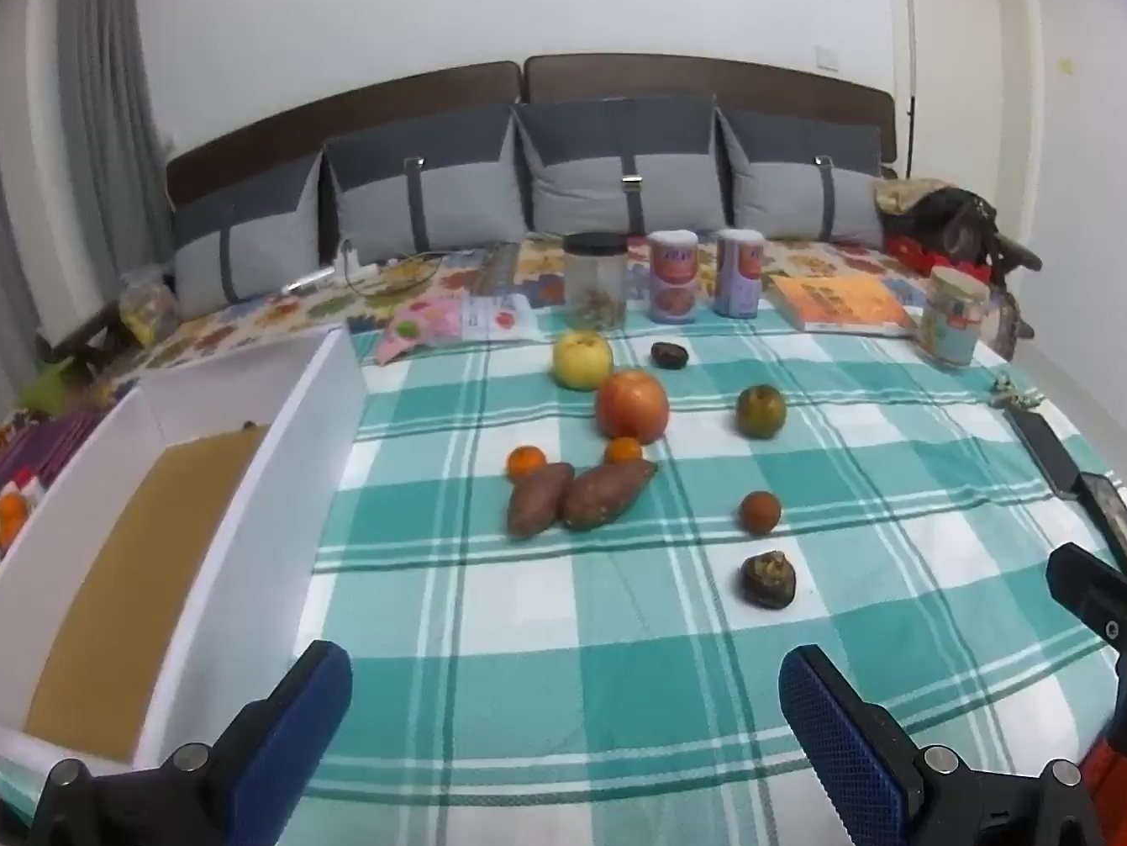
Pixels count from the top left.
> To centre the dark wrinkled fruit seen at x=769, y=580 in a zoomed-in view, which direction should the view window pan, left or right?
right
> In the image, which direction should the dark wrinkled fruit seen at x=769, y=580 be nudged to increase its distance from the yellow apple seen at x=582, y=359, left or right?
right
